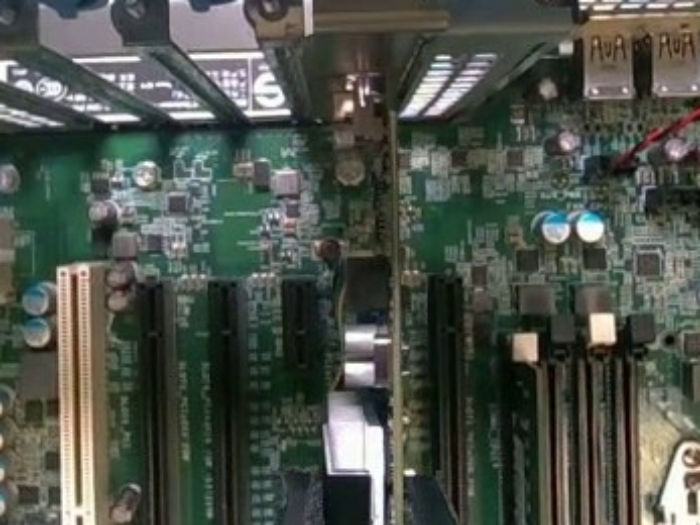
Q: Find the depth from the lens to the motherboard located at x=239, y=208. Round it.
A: about 23 cm
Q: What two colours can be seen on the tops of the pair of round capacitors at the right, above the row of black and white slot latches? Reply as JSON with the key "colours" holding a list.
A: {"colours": ["blue", "white"]}
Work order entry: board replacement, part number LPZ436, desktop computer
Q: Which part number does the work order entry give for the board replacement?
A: The part number given is LPZ436.
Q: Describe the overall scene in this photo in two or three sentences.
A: The photo looks down into the inside of a computer, showing a green circuit board crowded with small components and long slots. Metal brackets run along the top edge, and another board stands upright near the middle. Part of a dark and light-grey gripper reaches in from the bottom.
